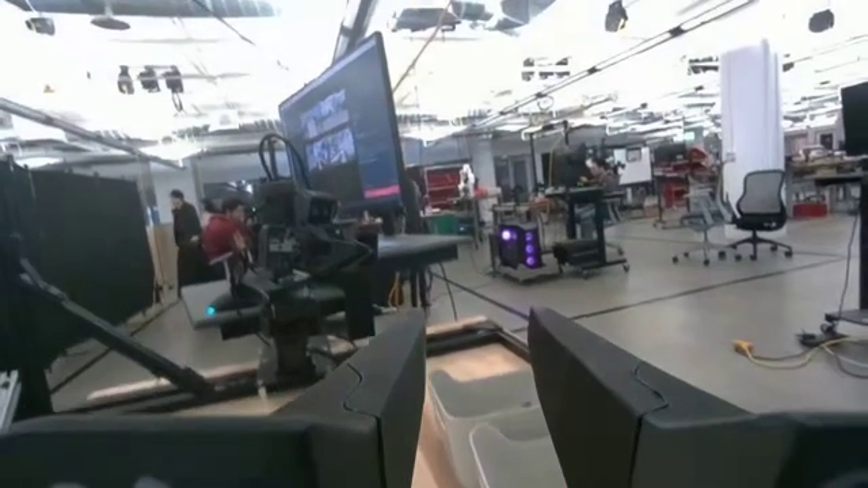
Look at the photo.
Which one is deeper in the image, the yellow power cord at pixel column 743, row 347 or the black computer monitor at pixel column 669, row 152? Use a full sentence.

Of the black computer monitor at pixel column 669, row 152 and the yellow power cord at pixel column 743, row 347, the more distant from the viewpoint is the black computer monitor.

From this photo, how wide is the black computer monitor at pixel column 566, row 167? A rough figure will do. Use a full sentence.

Side to side, the width of the black computer monitor at pixel column 566, row 167 is about 52cm.

